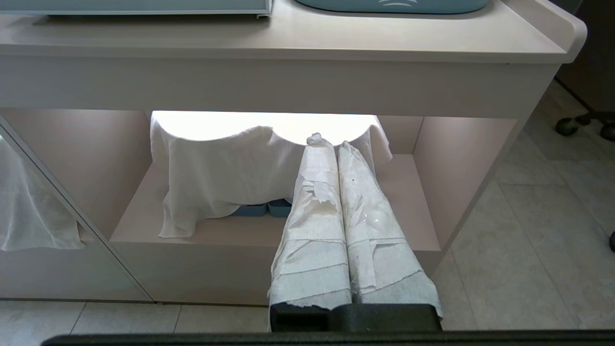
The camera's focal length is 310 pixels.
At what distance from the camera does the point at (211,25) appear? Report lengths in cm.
43.8 cm
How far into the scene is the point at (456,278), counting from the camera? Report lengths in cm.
113.0 cm
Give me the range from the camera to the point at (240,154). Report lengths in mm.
681 mm
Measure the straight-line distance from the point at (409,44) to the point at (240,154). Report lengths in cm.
41.4 cm
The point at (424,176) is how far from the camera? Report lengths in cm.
87.7 cm
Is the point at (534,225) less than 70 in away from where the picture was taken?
Yes
